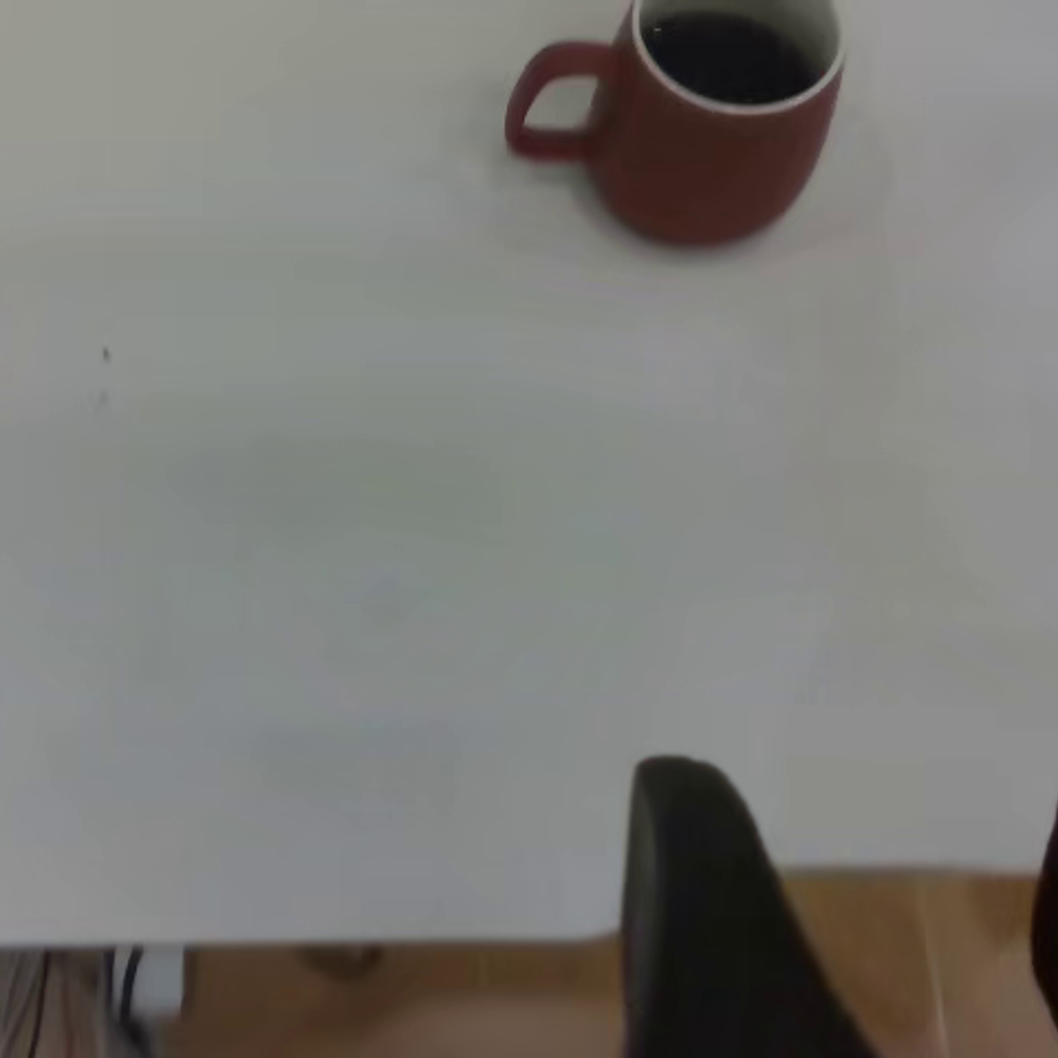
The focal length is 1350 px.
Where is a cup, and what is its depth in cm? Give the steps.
Location: (693, 166)
Endpoints: (505, 122), (829, 122)
Span in the image = 829 - 505 = 324 px
Actual span: about 12.7 cm
Distance = focal length * actual span / span in the image = 1350 * 12.7 / 324 = 52.9 cm
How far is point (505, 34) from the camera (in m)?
0.597
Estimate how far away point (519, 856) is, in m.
0.475
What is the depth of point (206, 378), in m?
0.538
